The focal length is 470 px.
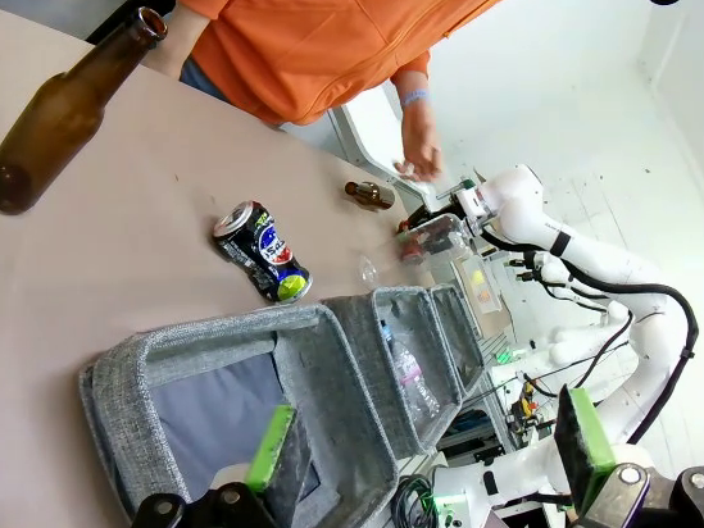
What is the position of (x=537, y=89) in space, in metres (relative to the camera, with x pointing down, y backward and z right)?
(-1.395, -3.312, 1.464)

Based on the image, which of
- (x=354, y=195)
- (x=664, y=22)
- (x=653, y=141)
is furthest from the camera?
(x=653, y=141)

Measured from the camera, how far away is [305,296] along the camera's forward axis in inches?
25.50

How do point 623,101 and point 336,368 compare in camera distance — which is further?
point 623,101

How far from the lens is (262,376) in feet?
1.581

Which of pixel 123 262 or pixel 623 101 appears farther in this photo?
pixel 623 101

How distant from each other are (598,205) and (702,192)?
88.8 centimetres

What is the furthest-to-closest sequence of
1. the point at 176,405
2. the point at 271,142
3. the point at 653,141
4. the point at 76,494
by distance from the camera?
the point at 653,141 → the point at 271,142 → the point at 176,405 → the point at 76,494

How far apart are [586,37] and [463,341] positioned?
9.226ft

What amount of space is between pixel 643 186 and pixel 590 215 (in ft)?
1.663

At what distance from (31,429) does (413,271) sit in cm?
97.1

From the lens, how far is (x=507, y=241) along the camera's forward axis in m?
0.980

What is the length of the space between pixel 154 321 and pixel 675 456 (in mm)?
3662

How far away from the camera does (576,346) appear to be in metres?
2.148

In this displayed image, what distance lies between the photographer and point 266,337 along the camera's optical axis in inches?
19.58

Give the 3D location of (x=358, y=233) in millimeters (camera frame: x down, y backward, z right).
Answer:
(-60, -923, 13)

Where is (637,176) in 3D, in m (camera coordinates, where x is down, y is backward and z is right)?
(-0.713, -3.152, 2.249)

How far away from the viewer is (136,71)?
0.503 meters

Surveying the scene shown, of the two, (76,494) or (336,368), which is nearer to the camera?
(76,494)

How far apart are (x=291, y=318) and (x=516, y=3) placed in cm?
276.0

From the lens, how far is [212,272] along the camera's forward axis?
495 millimetres

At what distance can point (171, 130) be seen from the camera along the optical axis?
1.715 feet

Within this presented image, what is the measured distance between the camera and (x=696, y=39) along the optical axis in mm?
2351
